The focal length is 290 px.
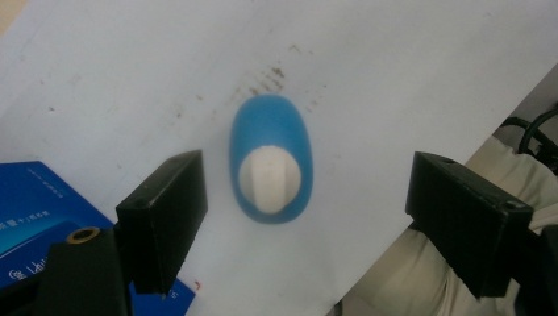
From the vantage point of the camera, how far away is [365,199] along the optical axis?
342 mm

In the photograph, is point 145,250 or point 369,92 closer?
point 145,250

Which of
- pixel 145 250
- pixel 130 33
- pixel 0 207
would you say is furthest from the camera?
pixel 130 33

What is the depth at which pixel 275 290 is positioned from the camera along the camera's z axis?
0.351 meters

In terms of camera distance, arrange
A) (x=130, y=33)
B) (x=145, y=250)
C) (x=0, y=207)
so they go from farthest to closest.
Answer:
(x=130, y=33) > (x=0, y=207) > (x=145, y=250)

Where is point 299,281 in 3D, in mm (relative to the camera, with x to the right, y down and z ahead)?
(25, 151, 350)

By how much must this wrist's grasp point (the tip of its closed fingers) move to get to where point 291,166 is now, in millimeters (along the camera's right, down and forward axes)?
(-3, -3, 33)

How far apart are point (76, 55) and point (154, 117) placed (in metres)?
0.113

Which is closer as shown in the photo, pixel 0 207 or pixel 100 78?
pixel 0 207

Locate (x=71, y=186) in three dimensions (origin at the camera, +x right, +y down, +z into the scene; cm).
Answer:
(-24.8, 3.3, 33.8)

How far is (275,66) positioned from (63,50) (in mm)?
244

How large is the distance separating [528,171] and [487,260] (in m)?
0.534

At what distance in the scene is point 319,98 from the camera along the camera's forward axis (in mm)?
331

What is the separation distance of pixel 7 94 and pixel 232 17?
275mm

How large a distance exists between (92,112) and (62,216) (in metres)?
0.120

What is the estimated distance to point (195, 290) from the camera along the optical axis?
1.149 ft

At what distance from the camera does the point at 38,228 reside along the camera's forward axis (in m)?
0.259

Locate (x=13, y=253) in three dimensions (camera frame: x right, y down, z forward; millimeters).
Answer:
(-211, 76, 226)

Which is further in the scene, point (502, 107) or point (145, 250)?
point (502, 107)

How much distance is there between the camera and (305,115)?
332 millimetres

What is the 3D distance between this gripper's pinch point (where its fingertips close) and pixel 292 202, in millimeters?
41

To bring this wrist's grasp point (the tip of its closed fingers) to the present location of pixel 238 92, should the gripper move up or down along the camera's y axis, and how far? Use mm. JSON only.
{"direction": "up", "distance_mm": 83}

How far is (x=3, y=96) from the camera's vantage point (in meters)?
0.329

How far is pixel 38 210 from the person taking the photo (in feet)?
0.904

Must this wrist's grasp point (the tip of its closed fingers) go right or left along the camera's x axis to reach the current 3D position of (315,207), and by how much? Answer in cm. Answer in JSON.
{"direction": "right", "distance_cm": 3.3}

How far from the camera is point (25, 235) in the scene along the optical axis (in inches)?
9.63

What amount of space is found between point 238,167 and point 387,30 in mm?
270
